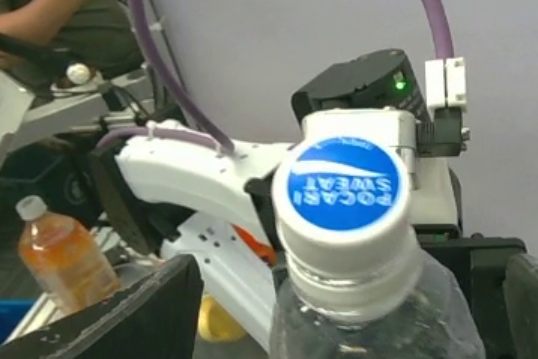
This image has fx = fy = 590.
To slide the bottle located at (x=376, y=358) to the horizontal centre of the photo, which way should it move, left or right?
left

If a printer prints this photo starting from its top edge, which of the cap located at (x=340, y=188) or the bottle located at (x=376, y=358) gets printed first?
the cap

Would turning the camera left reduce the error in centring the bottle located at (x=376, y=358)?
no

